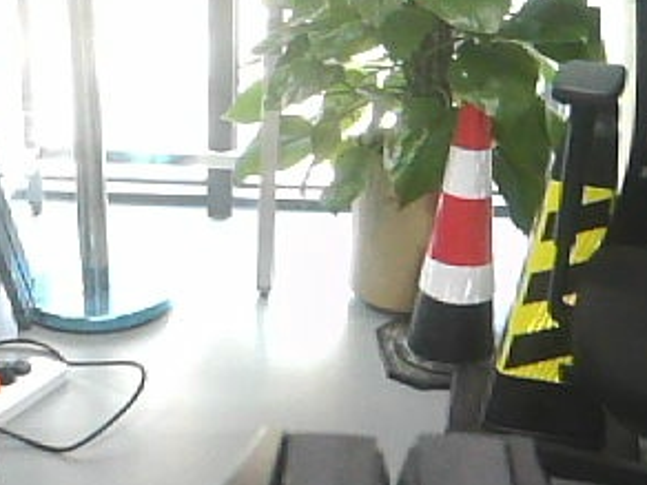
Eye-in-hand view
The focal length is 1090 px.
The distance between the lens and point (317, 151) is 2.24 m.
The distance from the camera to point (198, 315) comes out to 2.28 m.
Between point (619, 89) and point (266, 38), the one that comes first in depth is point (619, 89).
In the real scene, point (91, 304) and point (198, 315) are separated by 0.21 m, point to point.
From the camera's viewpoint, the closer of point (91, 304) and point (173, 156) is point (91, 304).
The range from the camera to point (14, 240) is 2.04 m.
Between point (317, 151) and point (14, 240), the distance is 0.60 m.
